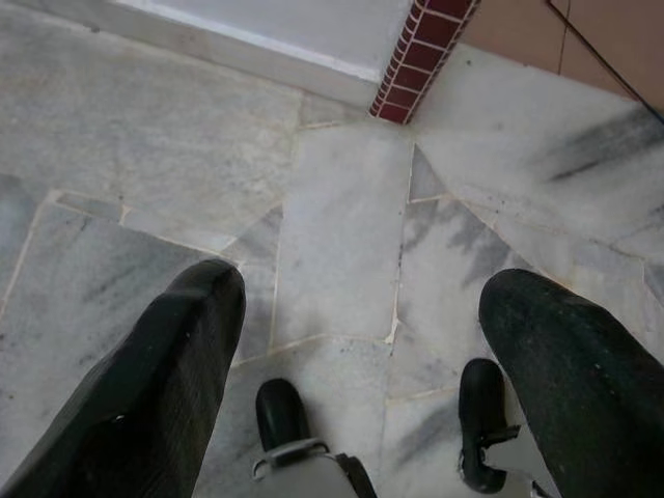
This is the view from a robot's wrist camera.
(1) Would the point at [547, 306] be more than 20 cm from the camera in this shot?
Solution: no
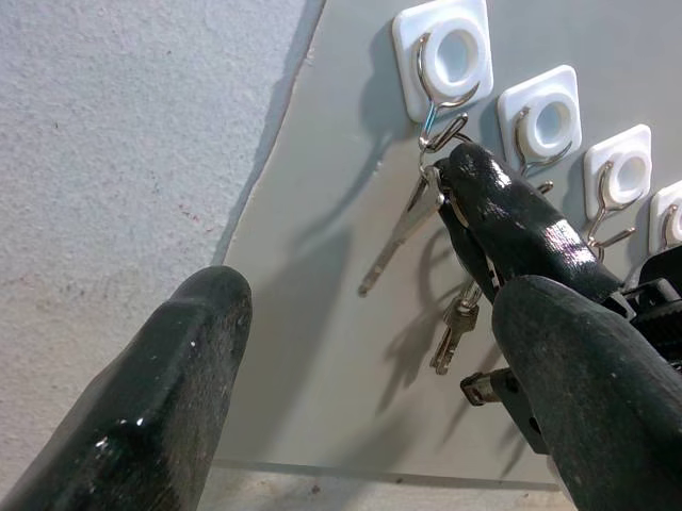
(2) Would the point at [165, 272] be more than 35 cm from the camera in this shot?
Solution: no
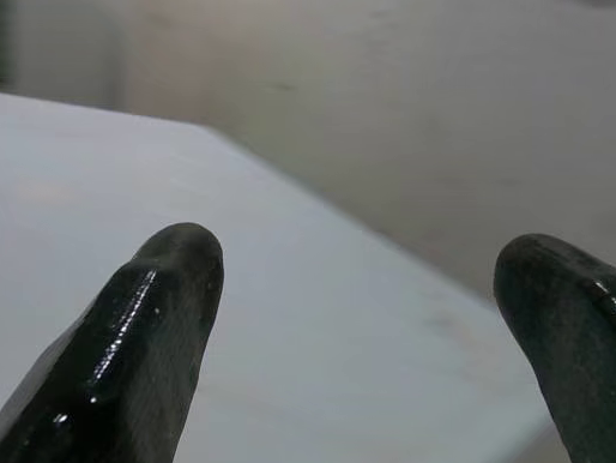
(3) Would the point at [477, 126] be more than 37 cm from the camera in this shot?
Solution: yes
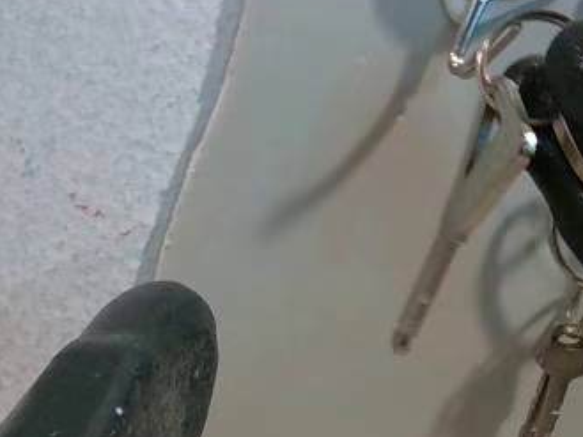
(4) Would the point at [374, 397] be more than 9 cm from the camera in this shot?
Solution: yes
